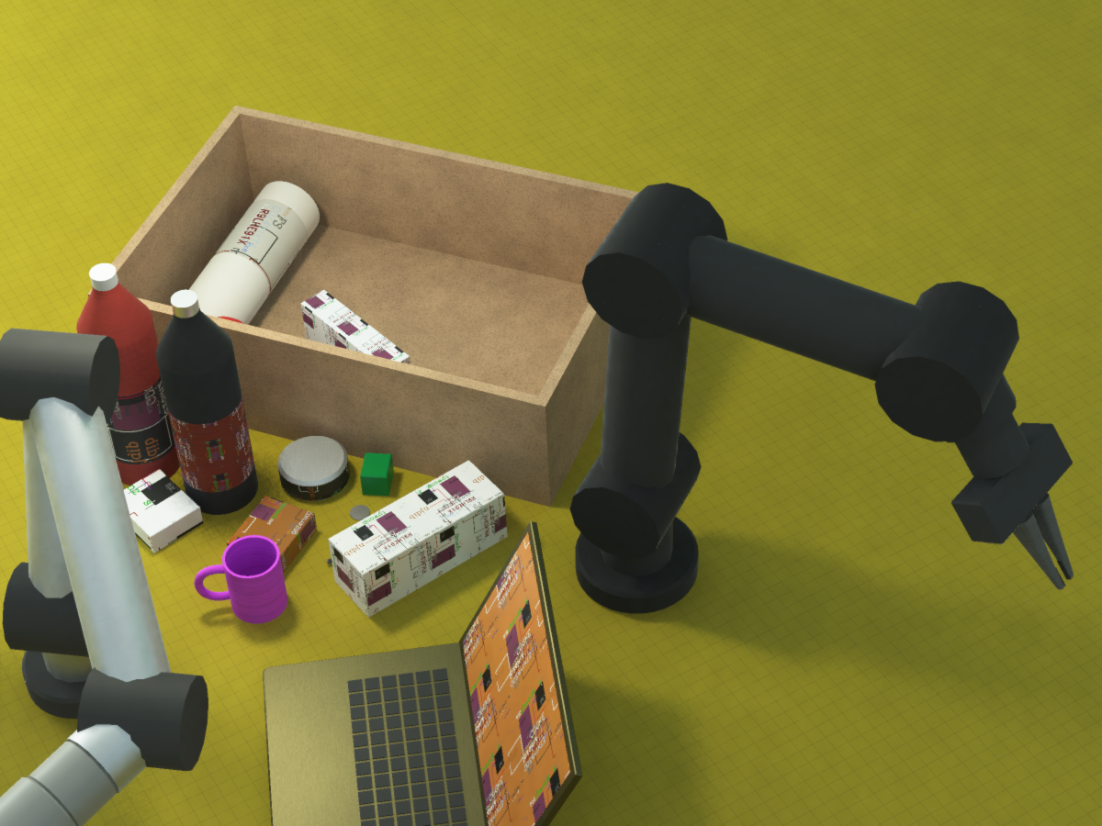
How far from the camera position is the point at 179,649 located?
254.3 centimetres

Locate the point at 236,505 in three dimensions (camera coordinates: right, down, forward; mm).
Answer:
(-379, 111, 2686)

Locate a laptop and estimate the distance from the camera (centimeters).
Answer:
[432, 722], 244.1 centimeters

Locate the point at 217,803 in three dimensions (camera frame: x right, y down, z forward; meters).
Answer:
(-0.358, 0.419, 2.390)

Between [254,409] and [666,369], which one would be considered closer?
[666,369]

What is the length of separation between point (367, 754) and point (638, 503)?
401 mm

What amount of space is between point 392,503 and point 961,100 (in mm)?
1144

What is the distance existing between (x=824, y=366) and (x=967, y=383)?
2.353ft

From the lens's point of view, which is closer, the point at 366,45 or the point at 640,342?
the point at 640,342

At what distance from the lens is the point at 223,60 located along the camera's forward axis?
10.991ft

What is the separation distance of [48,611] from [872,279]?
3.878 feet

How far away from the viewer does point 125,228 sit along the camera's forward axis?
10.094 feet

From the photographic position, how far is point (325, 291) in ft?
9.301

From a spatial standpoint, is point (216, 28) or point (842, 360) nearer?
point (842, 360)

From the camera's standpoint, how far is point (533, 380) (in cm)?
283.2

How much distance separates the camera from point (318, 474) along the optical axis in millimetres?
2682

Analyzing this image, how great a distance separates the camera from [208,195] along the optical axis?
2942mm

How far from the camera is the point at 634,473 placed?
2.428 metres
